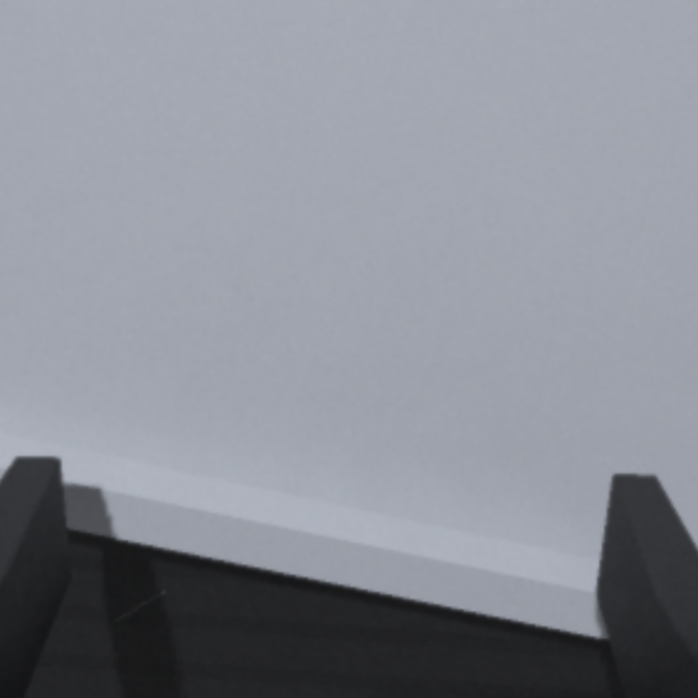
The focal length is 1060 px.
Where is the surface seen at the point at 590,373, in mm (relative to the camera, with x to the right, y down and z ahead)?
(36, 3, 157)

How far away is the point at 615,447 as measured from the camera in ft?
0.533

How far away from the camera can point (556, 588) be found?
164mm

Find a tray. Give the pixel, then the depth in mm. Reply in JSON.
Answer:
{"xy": [349, 122], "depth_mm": 140}

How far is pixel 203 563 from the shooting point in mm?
177

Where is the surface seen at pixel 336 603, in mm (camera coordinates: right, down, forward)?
(-2, 41, 180)

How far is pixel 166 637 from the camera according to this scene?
183 mm

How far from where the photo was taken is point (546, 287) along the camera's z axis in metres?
0.151

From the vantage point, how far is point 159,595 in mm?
180

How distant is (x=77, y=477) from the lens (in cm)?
15.8

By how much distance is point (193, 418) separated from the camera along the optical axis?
161 millimetres
